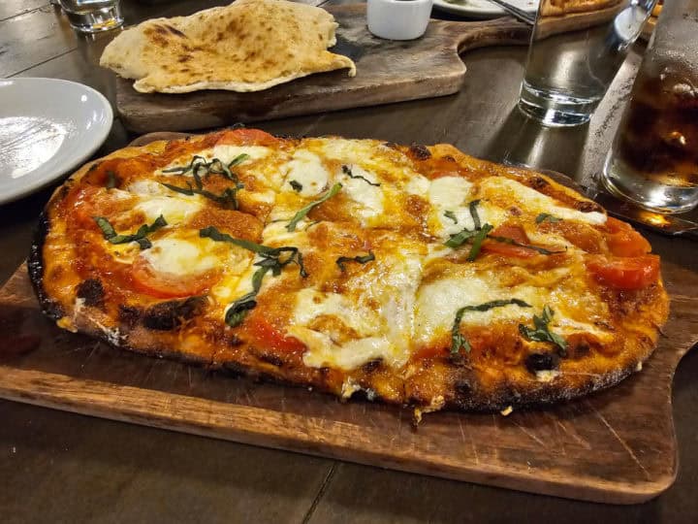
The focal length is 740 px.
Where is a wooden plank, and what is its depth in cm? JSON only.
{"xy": [332, 88], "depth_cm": 59.0}
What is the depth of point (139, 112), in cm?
54.5
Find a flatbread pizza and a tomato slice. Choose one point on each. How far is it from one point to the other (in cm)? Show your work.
Flatbread pizza: pixel (349, 270), depth ~ 36.8 cm
Tomato slice: pixel (169, 281), depth ~ 36.6 cm
Gap in the image plane ~ 8.9 cm
Depth gap = 36.8 - 36.6 = 0.2 cm
Straight-line distance = sqrt(gap in the image plane**2 + depth gap**2) = sqrt(8.9**2 + 0.2**2) = 8.9 cm
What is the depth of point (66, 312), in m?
0.361
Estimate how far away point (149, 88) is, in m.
0.560
